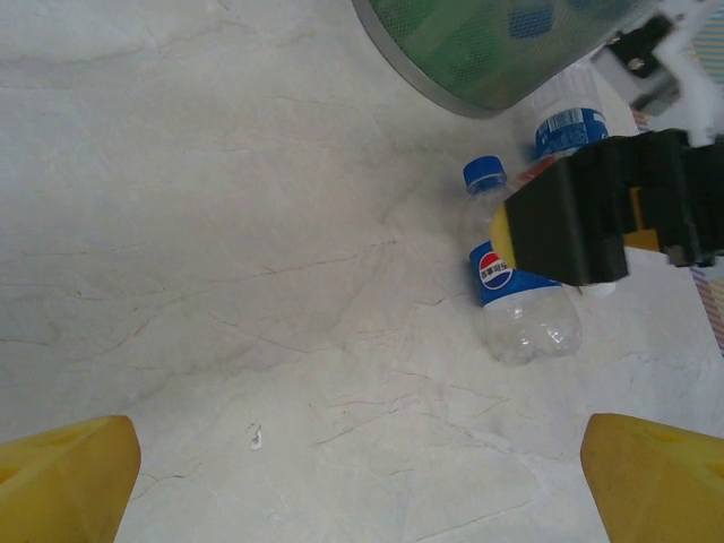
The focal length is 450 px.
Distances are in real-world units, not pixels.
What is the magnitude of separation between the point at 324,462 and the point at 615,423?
18.4cm

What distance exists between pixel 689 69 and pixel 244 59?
25.5 centimetres

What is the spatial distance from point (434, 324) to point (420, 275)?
3.6 cm

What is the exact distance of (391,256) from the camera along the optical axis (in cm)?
31.0

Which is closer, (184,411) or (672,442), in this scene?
(672,442)

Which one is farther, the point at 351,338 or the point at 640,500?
the point at 351,338

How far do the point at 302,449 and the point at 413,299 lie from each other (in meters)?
0.125

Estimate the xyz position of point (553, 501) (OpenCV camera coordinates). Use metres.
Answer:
(0.143, 0.165, 0.317)

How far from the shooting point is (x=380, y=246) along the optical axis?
1.007 feet

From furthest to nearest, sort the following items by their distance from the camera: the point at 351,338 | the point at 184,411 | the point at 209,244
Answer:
the point at 351,338 > the point at 209,244 > the point at 184,411

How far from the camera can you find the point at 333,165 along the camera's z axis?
1.010ft

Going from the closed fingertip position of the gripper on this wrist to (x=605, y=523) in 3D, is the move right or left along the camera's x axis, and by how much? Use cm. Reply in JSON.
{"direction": "right", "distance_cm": 4.9}

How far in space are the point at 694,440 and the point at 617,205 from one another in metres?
0.141

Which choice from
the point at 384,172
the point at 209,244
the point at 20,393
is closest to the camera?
the point at 20,393

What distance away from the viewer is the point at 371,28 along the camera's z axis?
36.7 cm

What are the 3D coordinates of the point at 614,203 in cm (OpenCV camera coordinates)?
(11.3, -3.0, 19.2)

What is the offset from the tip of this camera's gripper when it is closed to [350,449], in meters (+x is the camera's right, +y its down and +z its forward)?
(-0.004, 0.064, 0.156)

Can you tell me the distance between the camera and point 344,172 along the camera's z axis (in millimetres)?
311

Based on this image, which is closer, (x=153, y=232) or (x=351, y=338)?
(x=153, y=232)

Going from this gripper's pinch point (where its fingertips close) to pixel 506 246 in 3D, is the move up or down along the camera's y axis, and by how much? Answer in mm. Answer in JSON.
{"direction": "up", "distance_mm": 50}

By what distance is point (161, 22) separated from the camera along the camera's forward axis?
272mm

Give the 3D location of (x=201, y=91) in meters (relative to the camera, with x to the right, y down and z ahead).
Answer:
(-0.094, -0.112, 0.271)

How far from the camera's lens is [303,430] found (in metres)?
0.238

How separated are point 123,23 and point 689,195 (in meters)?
0.311

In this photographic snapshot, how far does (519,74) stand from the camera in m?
0.362

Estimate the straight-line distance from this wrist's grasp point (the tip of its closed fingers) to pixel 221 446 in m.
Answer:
0.147

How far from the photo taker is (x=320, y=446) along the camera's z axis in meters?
0.240
